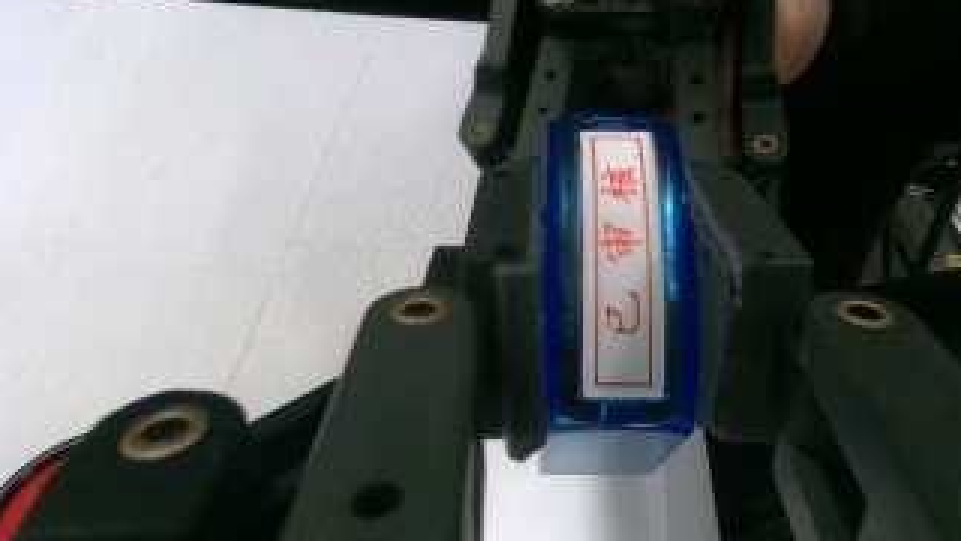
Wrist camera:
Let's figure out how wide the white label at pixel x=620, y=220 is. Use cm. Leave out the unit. 1.2
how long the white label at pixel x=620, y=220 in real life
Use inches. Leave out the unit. 1.8
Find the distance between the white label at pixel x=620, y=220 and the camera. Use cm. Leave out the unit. 10.5
